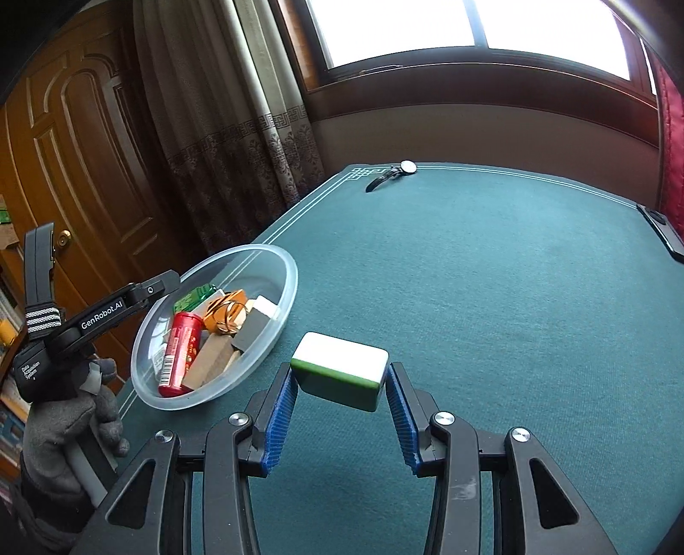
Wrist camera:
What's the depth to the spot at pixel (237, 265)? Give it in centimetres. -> 35.2
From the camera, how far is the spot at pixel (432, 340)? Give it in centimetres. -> 19.5
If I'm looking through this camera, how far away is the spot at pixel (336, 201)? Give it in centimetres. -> 43.5
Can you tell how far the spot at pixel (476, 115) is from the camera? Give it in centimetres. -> 47.1
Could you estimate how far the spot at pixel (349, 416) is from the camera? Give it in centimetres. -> 17.0
